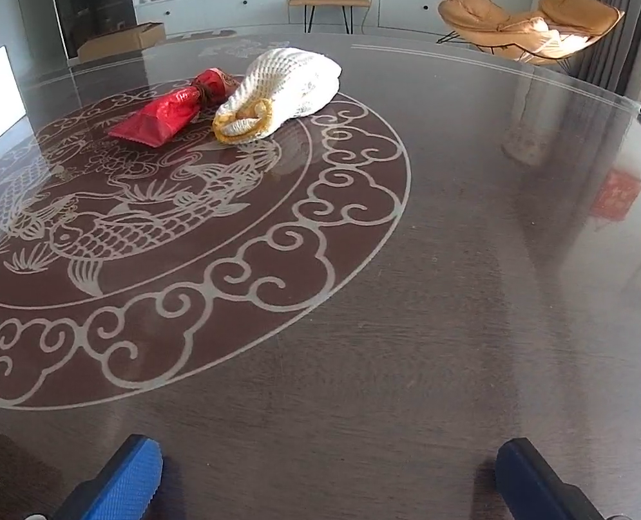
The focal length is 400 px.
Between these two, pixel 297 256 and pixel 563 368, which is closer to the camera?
pixel 563 368

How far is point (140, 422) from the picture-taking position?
11.3 centimetres

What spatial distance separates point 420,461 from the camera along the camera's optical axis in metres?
0.10

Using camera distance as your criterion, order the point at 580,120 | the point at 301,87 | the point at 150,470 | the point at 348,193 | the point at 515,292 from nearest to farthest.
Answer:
the point at 150,470
the point at 515,292
the point at 348,193
the point at 301,87
the point at 580,120

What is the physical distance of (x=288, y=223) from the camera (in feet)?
0.59

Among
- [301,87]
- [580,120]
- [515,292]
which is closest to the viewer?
[515,292]

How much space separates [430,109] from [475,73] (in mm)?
144

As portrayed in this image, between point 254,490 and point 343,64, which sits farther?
point 343,64

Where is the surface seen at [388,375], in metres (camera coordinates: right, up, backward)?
(0.022, -0.038, -0.126)

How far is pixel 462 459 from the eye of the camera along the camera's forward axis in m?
0.10

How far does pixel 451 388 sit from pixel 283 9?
281.6 cm

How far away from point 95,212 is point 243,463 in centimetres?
16.5

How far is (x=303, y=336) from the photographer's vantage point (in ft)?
0.45

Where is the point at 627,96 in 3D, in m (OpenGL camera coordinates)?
(1.729, 1.041, -1.647)

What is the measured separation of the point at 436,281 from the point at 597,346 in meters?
0.07

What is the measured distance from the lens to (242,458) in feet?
0.35

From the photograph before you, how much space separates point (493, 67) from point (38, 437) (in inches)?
20.05

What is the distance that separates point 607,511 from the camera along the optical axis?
0.278ft

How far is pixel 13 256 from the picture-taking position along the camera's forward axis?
177 mm

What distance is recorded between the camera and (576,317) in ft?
0.47

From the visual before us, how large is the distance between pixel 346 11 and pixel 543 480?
9.048 ft

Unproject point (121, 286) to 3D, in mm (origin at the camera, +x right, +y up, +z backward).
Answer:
(-86, -9, -156)

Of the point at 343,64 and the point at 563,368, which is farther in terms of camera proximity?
the point at 343,64
